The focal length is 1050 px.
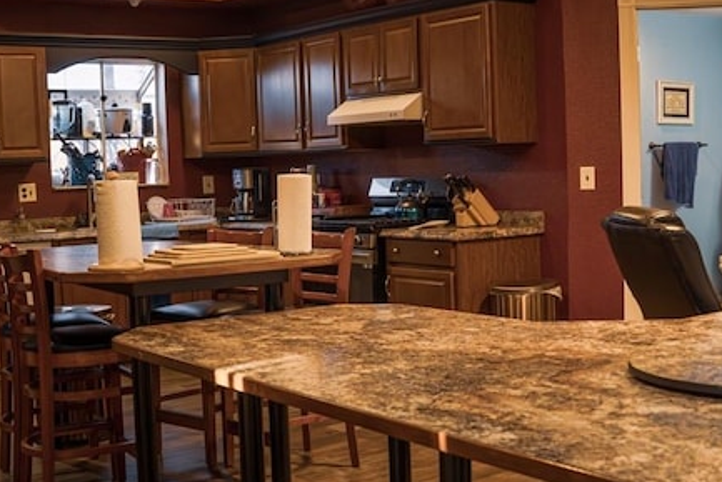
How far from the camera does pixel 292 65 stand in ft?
22.8

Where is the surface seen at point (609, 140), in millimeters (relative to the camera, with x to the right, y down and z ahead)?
(1284, -517, 5423)

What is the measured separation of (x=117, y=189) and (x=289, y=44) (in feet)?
11.7

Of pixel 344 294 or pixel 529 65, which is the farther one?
pixel 529 65

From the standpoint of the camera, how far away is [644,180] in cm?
784

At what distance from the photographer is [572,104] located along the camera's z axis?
17.7 feet

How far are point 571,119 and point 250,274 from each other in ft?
7.67

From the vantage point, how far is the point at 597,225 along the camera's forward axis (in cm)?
546

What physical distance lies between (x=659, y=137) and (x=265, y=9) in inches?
122

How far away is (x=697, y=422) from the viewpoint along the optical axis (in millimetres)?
1702

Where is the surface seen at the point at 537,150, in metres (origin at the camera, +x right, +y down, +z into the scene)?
(0.94, -0.48, 5.60)

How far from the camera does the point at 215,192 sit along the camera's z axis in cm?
794

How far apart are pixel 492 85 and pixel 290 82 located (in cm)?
197

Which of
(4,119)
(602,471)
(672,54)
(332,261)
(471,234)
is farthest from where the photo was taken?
(672,54)

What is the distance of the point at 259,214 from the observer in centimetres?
767

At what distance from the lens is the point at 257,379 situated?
2267 mm

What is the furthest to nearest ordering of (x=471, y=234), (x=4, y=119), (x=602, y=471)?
(x=4, y=119) > (x=471, y=234) > (x=602, y=471)

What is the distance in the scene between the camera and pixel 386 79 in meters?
6.09

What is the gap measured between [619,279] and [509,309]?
65 centimetres

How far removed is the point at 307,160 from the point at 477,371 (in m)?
5.46

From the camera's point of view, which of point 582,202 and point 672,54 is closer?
point 582,202

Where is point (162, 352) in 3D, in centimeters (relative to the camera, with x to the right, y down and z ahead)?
(-50, 28, 266)

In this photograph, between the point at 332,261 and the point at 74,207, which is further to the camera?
the point at 74,207
